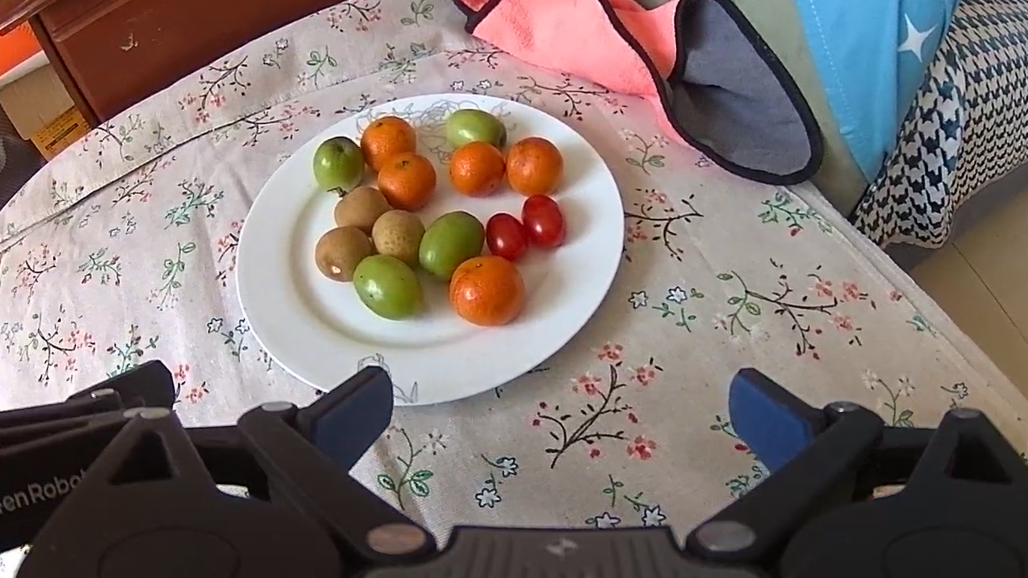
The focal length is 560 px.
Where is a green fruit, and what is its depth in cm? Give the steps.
Pixel: (453, 237)
Edges: (422, 267), (477, 219)
Span in pixels = sqrt((477 - 422)^2 + (267 - 219)^2) = 73 px
Physical span ≈ 3.4 cm
Depth = focal length * physical span / span in pixels = 560 * 3.4 / 73 = 26.1 cm
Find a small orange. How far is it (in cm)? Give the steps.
Pixel: (407, 180)
Edges: (386, 200), (427, 159)
Span in pixels = sqrt((427 - 386)^2 + (200 - 159)^2) = 58 px
Physical span ≈ 3.0 cm
Depth = focal length * physical span / span in pixels = 560 * 3.0 / 58 = 29.0 cm
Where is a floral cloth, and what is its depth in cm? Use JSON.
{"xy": [110, 261], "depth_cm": 28.1}
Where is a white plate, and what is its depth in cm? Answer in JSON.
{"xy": [310, 322], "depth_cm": 24.6}
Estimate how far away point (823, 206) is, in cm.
30.0
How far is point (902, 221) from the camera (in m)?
0.413
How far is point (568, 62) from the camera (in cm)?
37.2
